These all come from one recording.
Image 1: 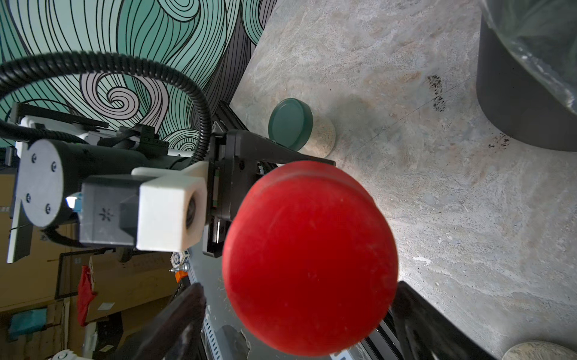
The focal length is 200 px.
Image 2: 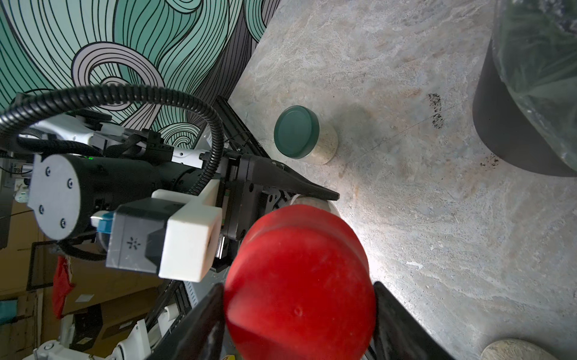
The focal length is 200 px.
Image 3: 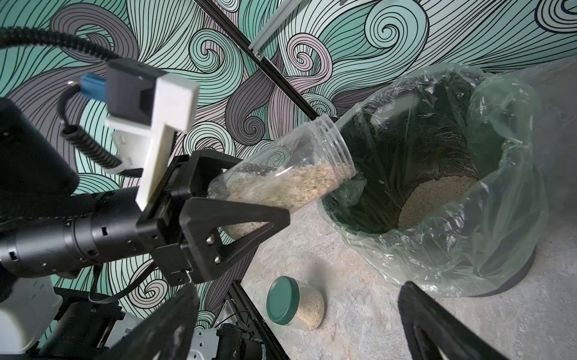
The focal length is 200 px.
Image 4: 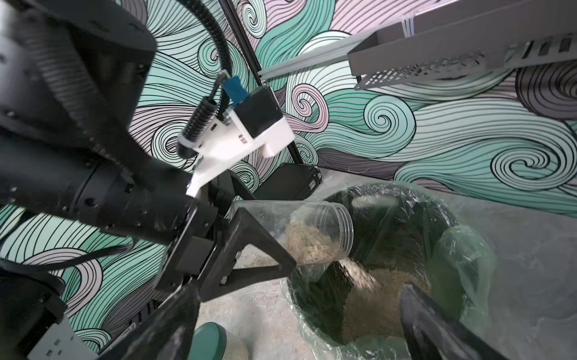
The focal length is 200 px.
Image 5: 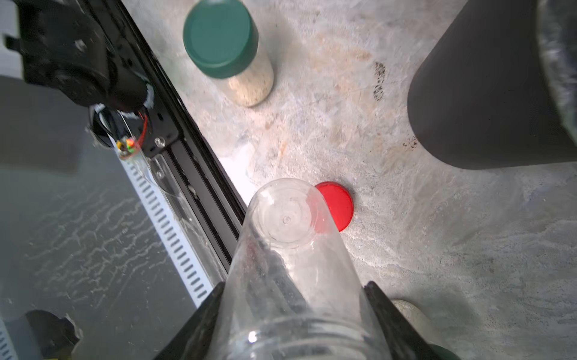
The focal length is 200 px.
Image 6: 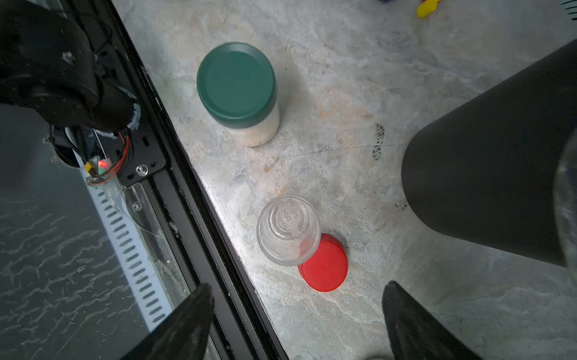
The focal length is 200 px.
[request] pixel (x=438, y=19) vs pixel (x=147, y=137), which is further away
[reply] pixel (x=438, y=19)
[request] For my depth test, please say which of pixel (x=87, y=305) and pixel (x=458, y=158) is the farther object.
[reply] pixel (x=87, y=305)
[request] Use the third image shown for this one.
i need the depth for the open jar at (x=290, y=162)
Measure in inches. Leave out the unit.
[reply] 6.7
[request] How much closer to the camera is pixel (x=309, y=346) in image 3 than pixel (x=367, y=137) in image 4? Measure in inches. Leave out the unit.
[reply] 7.6
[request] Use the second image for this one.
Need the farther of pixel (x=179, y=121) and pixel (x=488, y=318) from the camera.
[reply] pixel (x=179, y=121)
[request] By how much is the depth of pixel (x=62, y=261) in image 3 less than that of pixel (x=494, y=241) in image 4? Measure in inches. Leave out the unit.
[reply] 10.0
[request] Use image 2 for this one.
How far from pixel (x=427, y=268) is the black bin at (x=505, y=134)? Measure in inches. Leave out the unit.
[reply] 8.0
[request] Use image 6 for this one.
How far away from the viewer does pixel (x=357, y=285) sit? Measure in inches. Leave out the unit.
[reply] 12.2
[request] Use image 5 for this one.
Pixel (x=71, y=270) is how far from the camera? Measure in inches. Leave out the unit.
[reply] 13.7
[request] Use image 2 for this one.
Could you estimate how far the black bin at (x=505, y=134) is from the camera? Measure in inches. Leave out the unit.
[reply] 8.4
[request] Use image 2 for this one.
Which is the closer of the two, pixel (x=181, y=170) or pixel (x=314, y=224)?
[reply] pixel (x=314, y=224)
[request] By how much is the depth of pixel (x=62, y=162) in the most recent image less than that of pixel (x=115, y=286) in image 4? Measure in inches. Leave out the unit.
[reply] 12.1
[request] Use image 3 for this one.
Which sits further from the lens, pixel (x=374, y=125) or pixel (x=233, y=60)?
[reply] pixel (x=233, y=60)
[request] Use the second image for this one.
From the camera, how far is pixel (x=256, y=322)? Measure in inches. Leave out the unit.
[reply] 3.0
